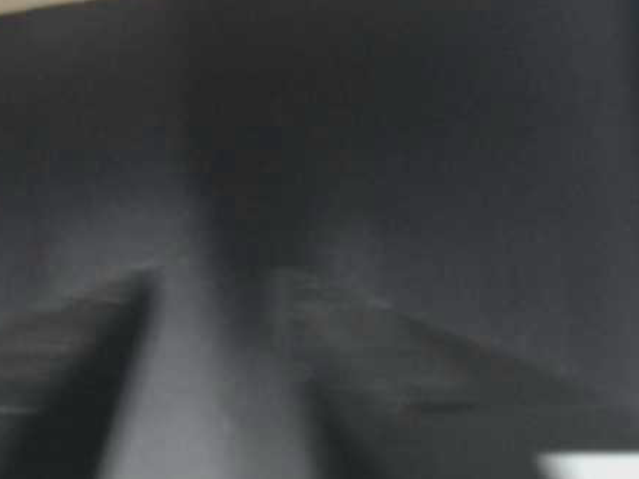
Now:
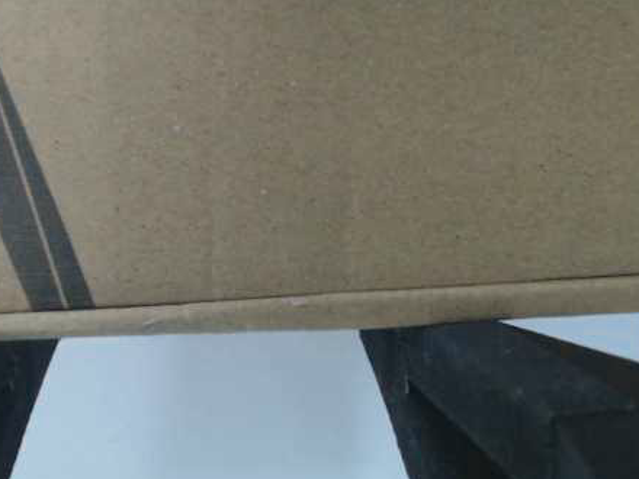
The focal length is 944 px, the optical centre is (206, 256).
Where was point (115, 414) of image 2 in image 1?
out of view
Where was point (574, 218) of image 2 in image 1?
out of view
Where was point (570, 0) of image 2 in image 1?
out of view
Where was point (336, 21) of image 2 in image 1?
out of view
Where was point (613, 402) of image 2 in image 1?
on the gripper
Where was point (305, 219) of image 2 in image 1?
out of view
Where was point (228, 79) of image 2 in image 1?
out of view
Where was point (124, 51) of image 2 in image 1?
out of view
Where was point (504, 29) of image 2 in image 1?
out of view
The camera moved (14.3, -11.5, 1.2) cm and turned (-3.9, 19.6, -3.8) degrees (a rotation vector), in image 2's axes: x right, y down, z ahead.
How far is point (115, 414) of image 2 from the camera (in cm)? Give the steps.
In image 1: out of view, so can't triangulate
Depth by eye ≈ 28.1 cm
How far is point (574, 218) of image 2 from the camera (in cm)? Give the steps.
In image 1: out of view, so can't triangulate
Depth by eye ≈ 11.4 cm
